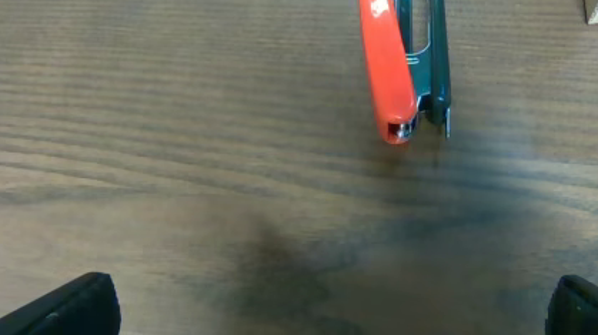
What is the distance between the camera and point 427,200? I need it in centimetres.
18
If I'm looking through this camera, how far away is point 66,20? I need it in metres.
0.26
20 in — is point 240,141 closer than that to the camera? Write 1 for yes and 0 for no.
1
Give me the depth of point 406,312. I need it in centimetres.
17
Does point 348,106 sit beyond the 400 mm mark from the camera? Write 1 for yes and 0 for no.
0
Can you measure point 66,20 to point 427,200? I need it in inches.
8
